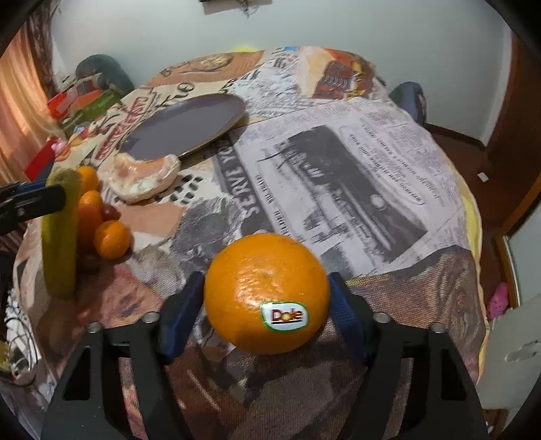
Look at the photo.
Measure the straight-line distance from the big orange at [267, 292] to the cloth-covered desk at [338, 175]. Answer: About 137 millimetres
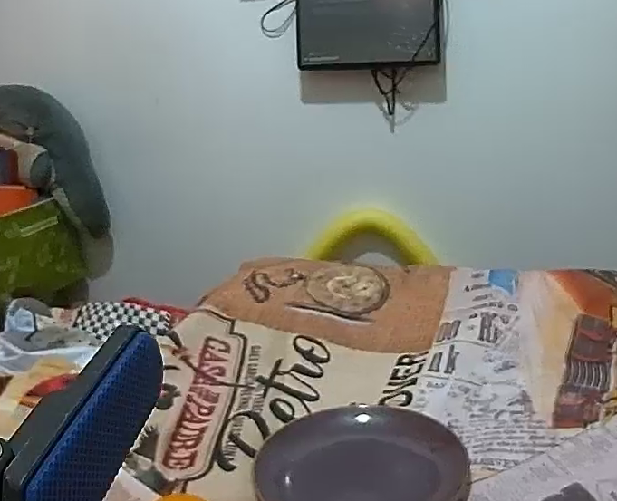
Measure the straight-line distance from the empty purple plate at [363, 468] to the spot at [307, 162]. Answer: About 1217 millimetres
